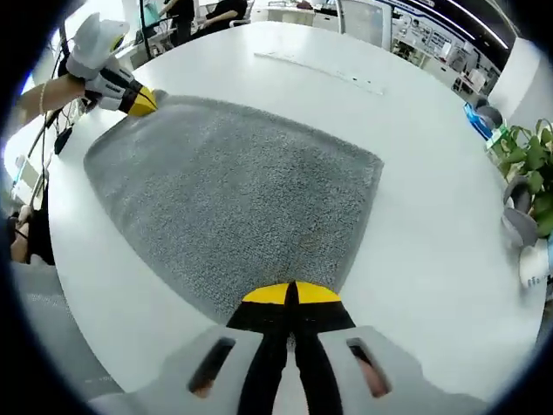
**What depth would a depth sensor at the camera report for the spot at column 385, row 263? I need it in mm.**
Approximately 128 millimetres.

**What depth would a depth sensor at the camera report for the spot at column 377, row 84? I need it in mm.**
Approximately 268 millimetres.

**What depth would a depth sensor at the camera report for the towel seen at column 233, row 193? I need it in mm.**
Approximately 139 millimetres.

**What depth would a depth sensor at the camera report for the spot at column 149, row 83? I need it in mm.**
Approximately 277 millimetres.

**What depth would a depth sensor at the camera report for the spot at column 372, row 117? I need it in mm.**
Approximately 210 millimetres.

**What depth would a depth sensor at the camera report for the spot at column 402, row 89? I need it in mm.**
Approximately 277 millimetres.

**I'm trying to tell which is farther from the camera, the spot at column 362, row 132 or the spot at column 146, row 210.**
The spot at column 362, row 132 is more distant.

